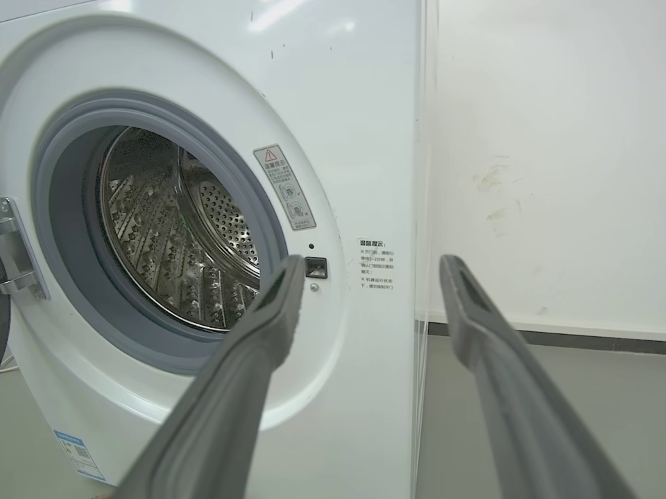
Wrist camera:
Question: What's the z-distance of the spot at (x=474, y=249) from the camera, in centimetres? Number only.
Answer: 88.4

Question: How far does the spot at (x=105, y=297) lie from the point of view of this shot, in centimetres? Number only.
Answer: 50.9

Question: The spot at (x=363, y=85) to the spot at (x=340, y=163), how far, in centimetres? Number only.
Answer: 6.2

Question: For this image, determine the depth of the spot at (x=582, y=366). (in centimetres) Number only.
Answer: 82.2

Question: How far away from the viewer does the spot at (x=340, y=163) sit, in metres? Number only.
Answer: 0.285

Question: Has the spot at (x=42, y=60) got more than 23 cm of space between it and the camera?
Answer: Yep

